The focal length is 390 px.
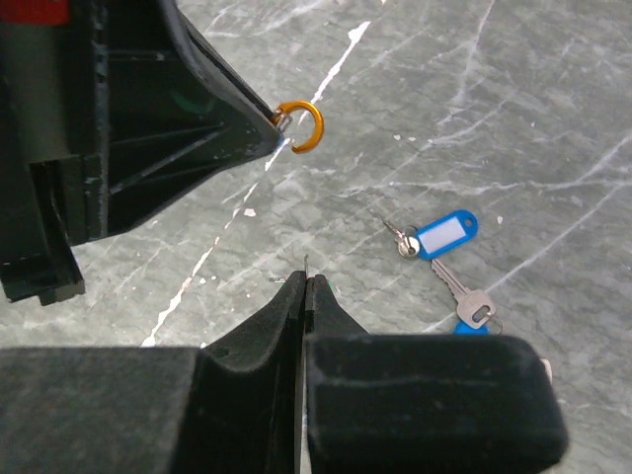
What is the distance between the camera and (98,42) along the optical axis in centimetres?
5.9

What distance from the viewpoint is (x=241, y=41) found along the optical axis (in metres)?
0.31

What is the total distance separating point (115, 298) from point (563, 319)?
315 mm

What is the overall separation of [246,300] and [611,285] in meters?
0.25

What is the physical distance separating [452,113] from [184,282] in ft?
0.76

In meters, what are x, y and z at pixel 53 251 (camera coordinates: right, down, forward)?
(-0.063, 0.004, 0.090)

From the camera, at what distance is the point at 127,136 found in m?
0.10

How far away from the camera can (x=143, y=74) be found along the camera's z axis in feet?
0.28

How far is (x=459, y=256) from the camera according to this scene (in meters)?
0.27

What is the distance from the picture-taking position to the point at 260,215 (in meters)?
0.28

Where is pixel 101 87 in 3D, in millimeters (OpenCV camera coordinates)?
(-38, -25, 66)

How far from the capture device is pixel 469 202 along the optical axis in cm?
27.3

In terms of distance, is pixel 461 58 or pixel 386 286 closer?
pixel 386 286

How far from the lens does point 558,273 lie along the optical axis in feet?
0.85

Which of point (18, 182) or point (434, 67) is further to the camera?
point (434, 67)

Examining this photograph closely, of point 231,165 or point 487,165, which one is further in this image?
point 487,165

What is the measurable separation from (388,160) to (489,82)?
96 mm

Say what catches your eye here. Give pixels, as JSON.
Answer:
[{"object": "keyring", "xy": [300, 126]}]
